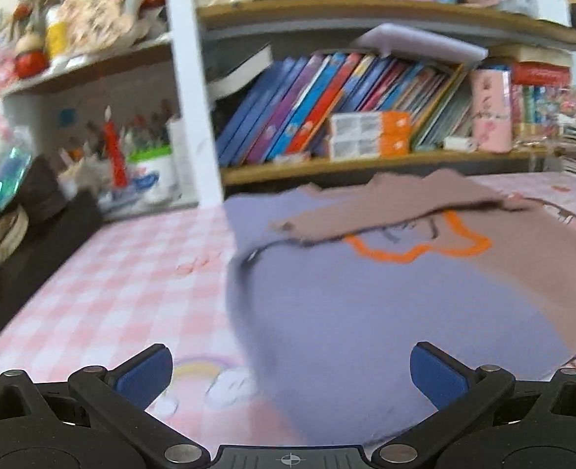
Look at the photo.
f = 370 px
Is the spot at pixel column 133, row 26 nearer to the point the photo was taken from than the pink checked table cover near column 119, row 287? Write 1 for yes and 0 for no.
0
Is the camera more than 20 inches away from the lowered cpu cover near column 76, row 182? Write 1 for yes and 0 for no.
not in view
